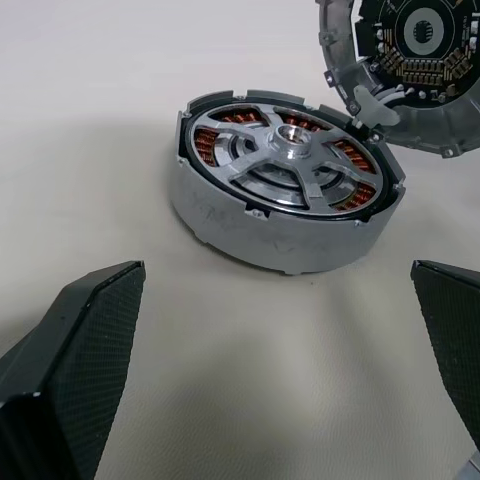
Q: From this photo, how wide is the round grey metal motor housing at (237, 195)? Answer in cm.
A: 8.6 cm
